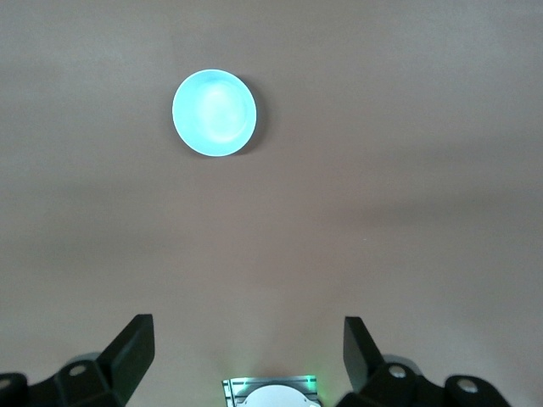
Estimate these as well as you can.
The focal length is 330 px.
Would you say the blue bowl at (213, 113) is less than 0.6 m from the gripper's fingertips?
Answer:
yes
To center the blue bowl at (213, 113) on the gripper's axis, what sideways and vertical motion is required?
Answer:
0.078 m to the left / 0.160 m up
